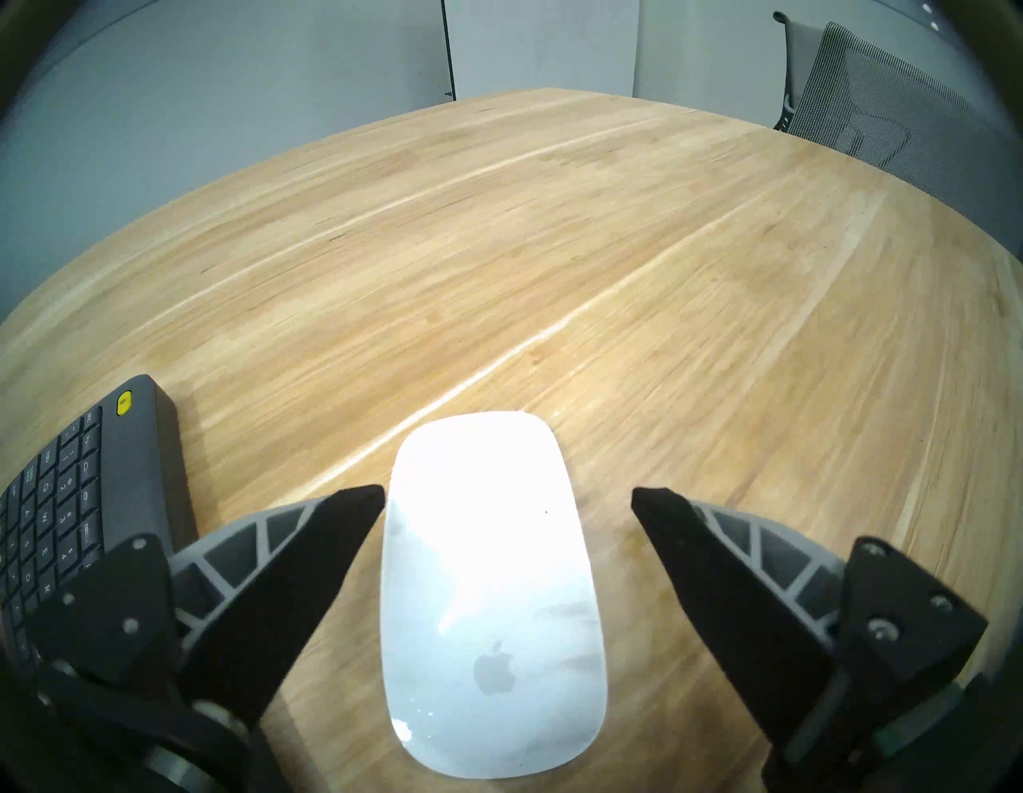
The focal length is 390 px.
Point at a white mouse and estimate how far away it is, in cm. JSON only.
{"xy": [492, 637], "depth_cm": 9.2}
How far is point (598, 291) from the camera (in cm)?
21.2
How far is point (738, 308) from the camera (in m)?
0.197
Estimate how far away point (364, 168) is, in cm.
37.7
